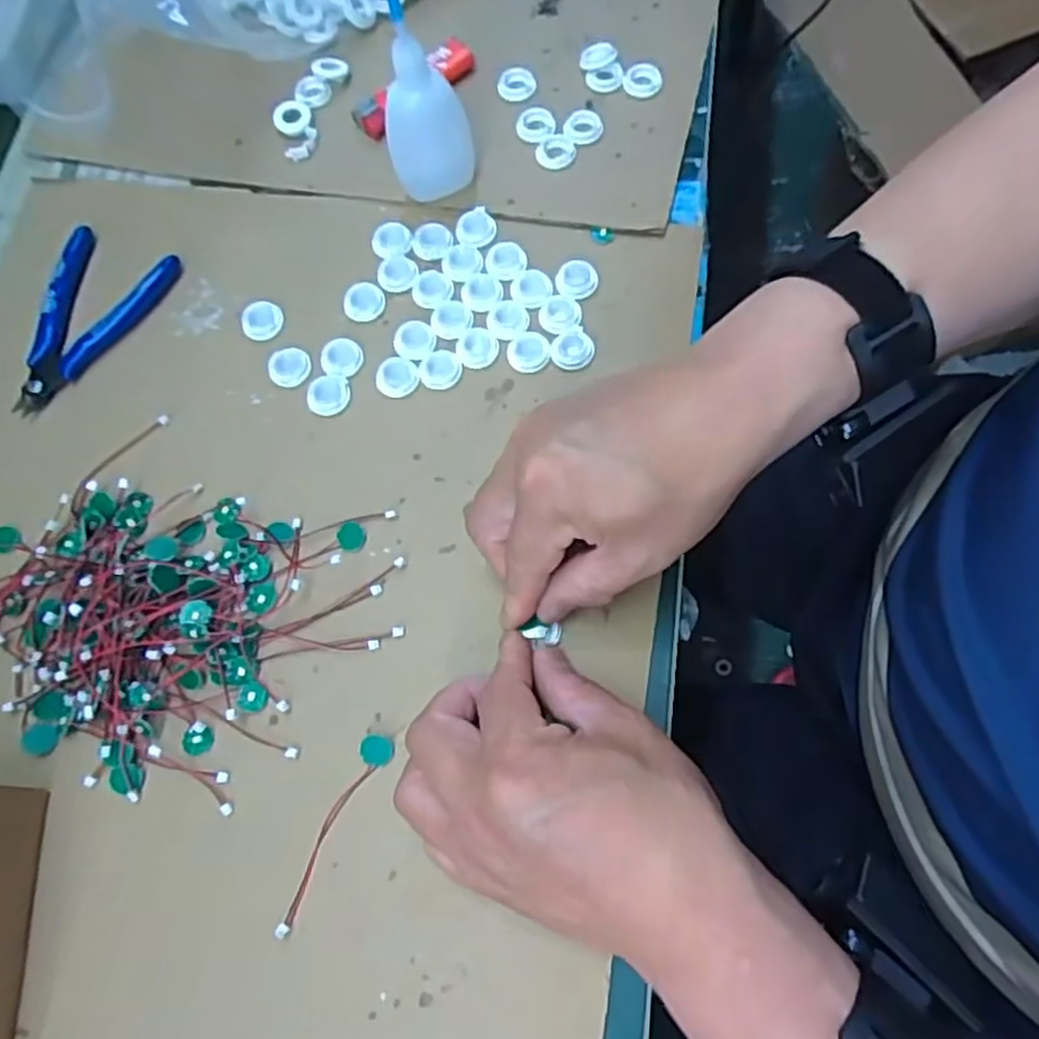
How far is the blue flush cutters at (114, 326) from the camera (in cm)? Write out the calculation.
Edge pixels: (91, 229), (18, 412)
True span ≈ 11.1 cm
Span in the image = √((91 − 18)² + (412 − 229)²) = 197 px
Focal length ≈ 740 px
Distance = focal length × true span / span in the image = 740 × 11.1 / 197 = 41.7 cm
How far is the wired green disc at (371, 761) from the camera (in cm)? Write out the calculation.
Edge pixels: (384, 734), (282, 939)
True span ≈ 10.2 cm
Span in the image = √((384 − 282)² + (939 − 734)²) = 229 px
Distance = focal length × true span / span in the image = 740 × 10.2 / 229 = 33.0 cm
